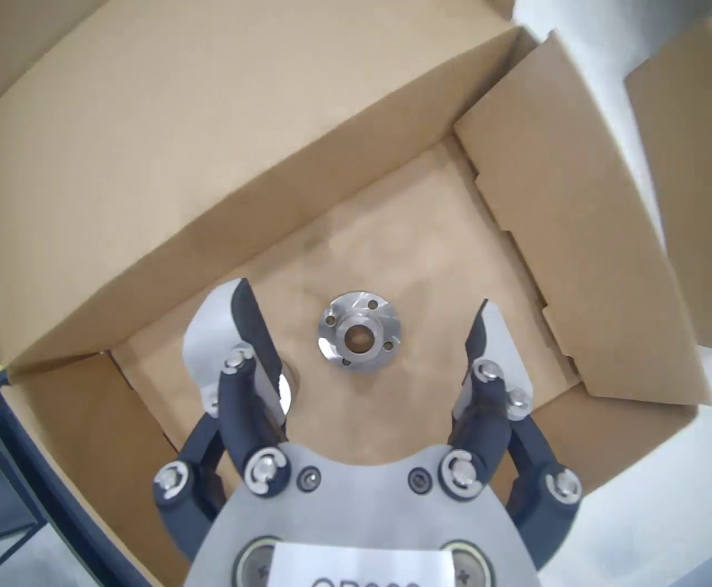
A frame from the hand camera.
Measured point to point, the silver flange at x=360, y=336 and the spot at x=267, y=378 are 0.097 m apart.
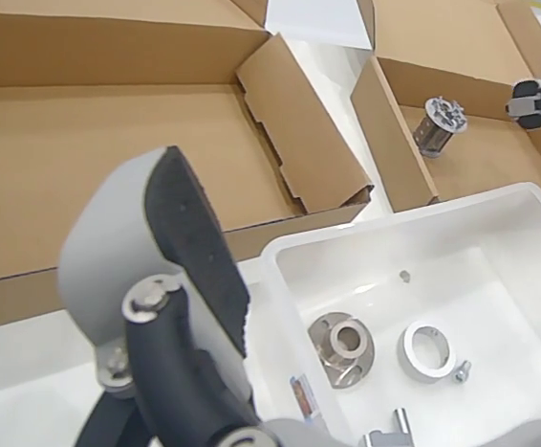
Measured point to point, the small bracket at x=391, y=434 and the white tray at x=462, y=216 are 0.184 m apart.
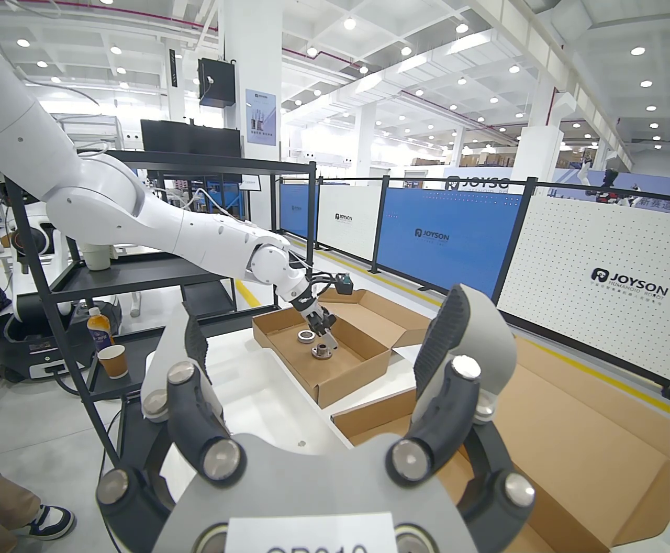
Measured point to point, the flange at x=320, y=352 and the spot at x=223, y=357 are 0.228 m apart.
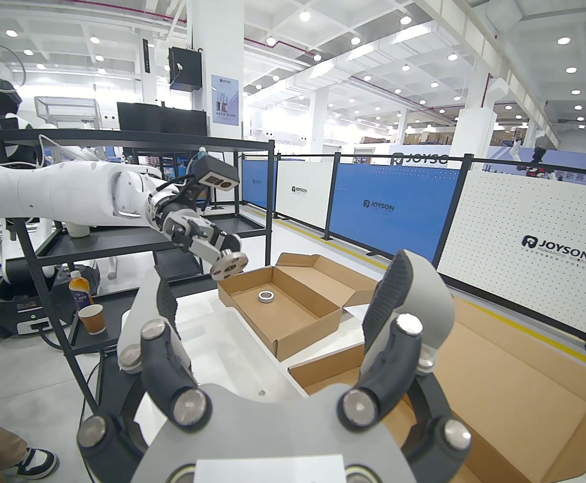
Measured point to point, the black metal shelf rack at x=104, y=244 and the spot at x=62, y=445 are 1.009 m apart.
